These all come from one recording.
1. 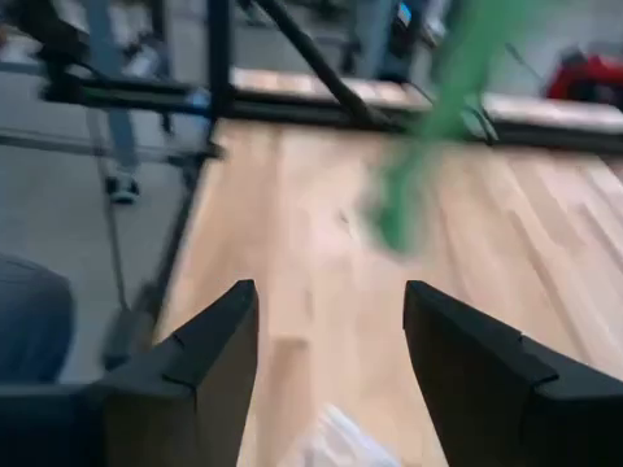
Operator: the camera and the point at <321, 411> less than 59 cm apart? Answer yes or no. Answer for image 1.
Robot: Yes.
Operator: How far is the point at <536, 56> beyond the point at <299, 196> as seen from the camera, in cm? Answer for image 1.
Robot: 258.4
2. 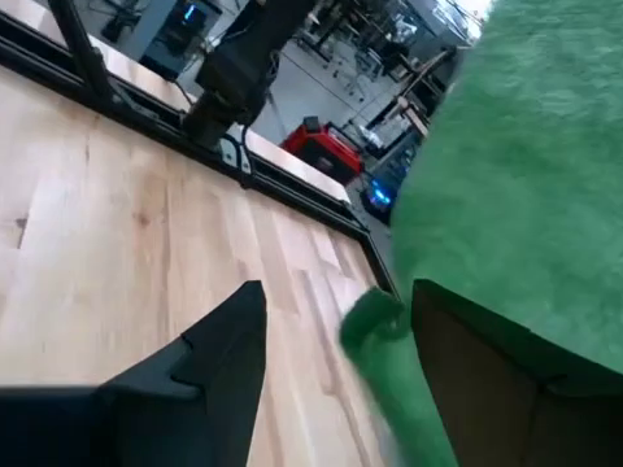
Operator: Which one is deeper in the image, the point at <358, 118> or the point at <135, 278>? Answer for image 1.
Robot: point at <135, 278>
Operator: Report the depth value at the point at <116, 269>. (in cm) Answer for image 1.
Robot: 130.0
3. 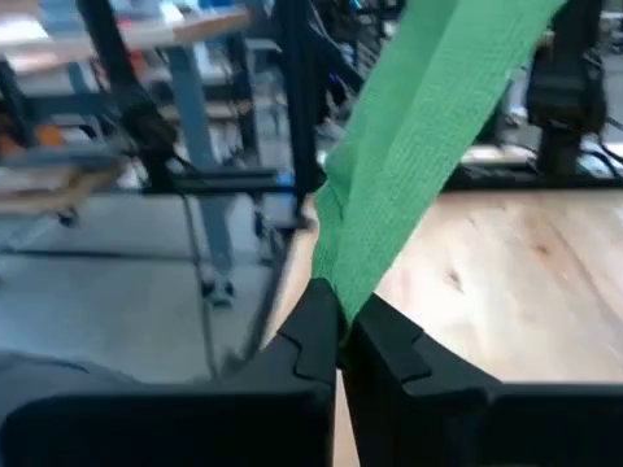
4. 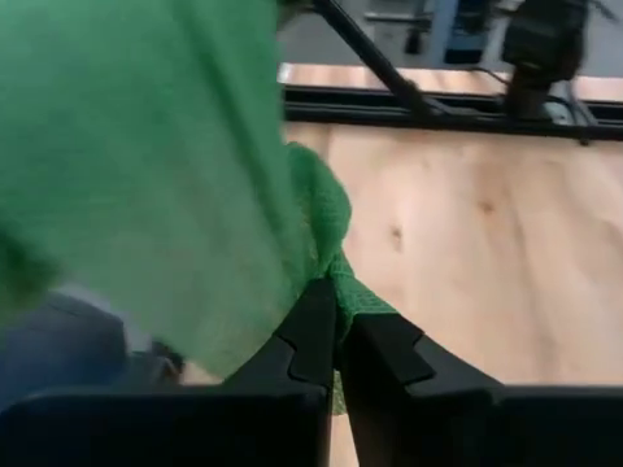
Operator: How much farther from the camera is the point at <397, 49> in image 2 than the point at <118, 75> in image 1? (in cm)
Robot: 416.1
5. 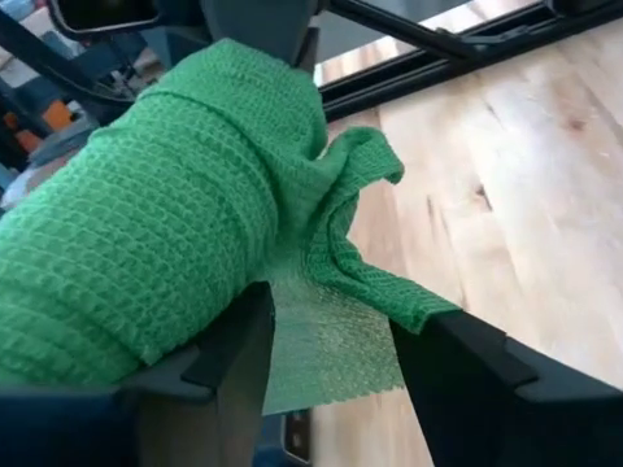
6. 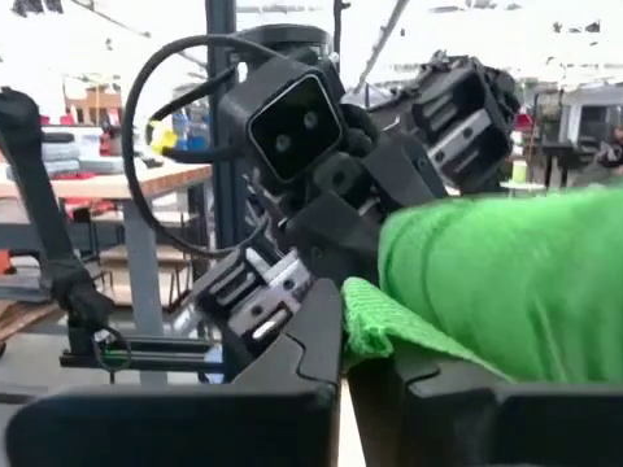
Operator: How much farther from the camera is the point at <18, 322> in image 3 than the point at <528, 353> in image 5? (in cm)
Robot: 148.2
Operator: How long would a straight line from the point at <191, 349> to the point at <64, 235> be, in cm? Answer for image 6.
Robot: 25.8
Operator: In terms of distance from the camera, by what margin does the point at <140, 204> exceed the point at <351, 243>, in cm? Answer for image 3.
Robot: 226.6
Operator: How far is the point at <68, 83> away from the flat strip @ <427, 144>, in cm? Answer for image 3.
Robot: 223.7
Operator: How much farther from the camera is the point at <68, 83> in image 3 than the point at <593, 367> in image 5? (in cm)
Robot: 159.4
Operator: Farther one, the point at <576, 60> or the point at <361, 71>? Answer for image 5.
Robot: point at <361, 71>
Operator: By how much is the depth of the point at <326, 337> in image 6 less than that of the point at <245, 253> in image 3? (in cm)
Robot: 175.5
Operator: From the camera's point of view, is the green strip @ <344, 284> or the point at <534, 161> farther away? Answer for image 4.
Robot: point at <534, 161>
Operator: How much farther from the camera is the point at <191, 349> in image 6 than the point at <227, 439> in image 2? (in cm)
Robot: 59.8
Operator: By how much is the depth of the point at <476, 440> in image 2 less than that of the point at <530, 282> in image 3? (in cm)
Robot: 35.8
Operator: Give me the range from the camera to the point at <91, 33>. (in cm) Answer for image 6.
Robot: 317.8
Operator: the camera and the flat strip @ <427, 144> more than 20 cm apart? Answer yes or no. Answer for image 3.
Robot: No.
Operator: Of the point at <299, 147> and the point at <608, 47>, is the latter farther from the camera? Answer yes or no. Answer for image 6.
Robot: Yes.
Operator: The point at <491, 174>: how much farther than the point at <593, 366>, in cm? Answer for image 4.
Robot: 17.2
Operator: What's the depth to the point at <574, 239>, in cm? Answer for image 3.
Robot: 49.0
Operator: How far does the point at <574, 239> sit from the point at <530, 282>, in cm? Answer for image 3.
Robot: 10.8
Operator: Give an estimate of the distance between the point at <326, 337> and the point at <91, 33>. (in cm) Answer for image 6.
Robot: 388.4
